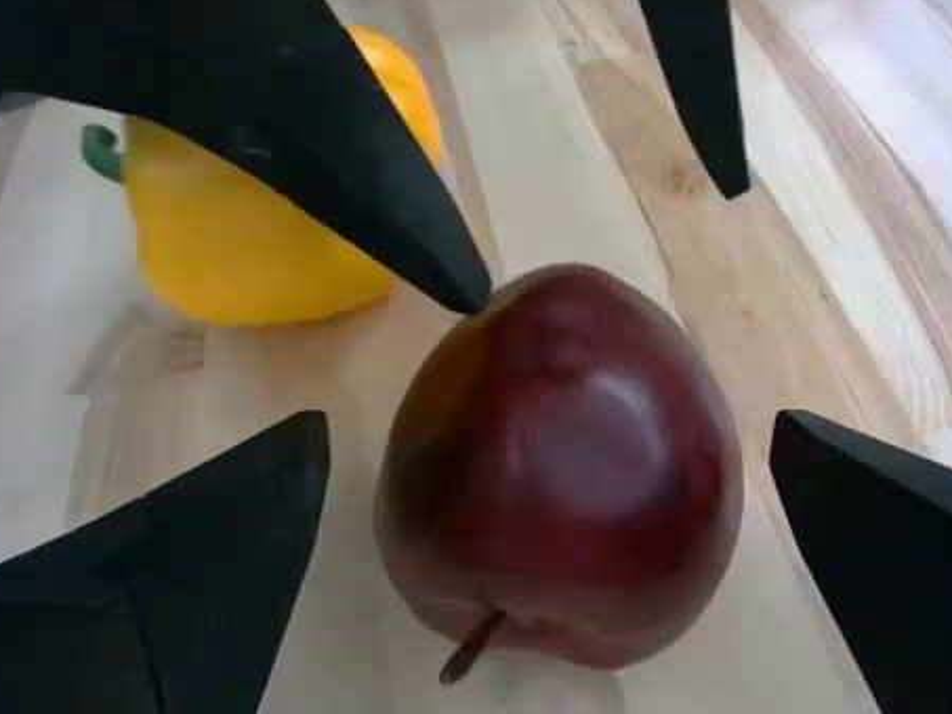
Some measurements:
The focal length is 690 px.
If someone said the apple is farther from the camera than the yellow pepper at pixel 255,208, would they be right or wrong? wrong
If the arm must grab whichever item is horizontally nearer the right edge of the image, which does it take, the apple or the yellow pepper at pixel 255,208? the apple
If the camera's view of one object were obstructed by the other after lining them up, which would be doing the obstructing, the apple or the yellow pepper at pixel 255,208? the apple
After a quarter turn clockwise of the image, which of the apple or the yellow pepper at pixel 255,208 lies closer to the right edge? the yellow pepper
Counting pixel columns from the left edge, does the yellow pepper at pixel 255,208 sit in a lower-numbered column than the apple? yes
